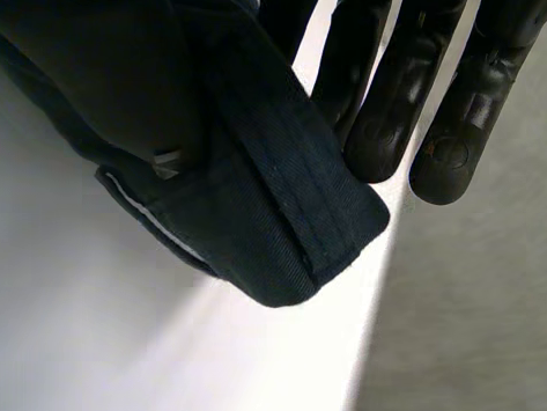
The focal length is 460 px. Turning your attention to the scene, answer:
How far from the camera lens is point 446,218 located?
75.7cm

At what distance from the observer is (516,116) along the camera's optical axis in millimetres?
624

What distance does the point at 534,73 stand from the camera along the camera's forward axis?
584 mm

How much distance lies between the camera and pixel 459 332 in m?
0.889

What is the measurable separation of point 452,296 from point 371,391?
38.7 cm

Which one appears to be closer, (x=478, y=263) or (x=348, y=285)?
(x=348, y=285)

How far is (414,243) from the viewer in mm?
811

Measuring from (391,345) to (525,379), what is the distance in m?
0.271

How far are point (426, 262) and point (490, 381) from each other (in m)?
0.334

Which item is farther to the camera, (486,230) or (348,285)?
(486,230)

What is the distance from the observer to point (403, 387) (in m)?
1.045

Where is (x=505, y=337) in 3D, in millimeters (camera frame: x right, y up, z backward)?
(446, -253, -853)

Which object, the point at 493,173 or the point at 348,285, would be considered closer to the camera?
the point at 348,285

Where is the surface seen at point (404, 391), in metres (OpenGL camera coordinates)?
(0.304, -0.432, -1.052)

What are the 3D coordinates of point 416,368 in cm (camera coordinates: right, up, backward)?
(31.6, -35.8, -99.3)

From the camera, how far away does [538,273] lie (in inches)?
29.55

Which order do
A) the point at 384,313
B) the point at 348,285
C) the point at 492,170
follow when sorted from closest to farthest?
the point at 348,285 < the point at 492,170 < the point at 384,313

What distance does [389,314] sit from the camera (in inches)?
36.63

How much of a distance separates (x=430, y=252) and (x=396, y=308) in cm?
16.6

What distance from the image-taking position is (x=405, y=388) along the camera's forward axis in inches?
41.13

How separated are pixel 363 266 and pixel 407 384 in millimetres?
787

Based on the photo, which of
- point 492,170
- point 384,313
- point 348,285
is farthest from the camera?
point 384,313
